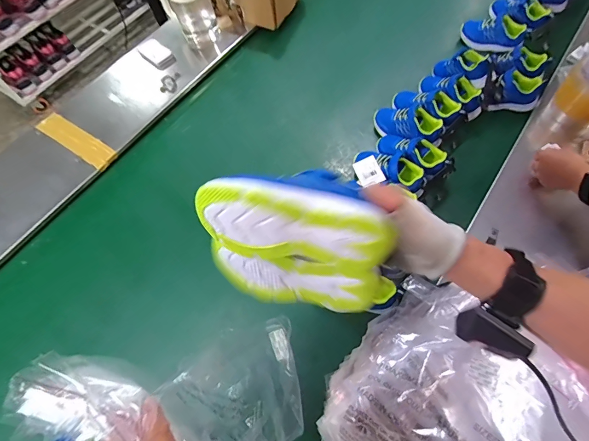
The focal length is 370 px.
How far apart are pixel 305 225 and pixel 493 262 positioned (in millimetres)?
195

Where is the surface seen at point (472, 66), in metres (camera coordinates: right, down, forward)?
(0.419, -0.362, 0.830)

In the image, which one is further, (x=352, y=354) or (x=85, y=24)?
(x=85, y=24)

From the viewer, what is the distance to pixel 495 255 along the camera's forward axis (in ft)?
1.128

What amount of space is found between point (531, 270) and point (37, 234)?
936 mm

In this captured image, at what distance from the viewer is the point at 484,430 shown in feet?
1.496

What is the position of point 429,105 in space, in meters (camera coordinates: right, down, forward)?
(0.311, -0.264, 0.822)

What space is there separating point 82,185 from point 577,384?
0.985m

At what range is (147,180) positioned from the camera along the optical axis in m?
0.861

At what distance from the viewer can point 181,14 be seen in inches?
39.36

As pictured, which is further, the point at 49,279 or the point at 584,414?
the point at 49,279

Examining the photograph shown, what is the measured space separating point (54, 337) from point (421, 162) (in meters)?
0.812

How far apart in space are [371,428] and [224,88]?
88.2cm

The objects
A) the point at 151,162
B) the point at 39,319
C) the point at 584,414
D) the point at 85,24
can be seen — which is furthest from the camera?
the point at 85,24

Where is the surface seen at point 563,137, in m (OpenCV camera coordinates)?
(0.642, -0.199, 0.828)

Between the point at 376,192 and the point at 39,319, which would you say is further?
the point at 39,319

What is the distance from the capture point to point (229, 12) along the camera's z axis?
106.9cm

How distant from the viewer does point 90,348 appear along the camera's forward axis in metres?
0.718

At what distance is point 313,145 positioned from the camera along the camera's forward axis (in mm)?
880

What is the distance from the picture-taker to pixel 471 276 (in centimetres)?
34.8

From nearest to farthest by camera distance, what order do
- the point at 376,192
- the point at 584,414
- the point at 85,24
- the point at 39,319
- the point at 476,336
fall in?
the point at 376,192, the point at 476,336, the point at 584,414, the point at 39,319, the point at 85,24

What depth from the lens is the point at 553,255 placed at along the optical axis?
85.1 cm

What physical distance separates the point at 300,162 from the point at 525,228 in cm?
58.4
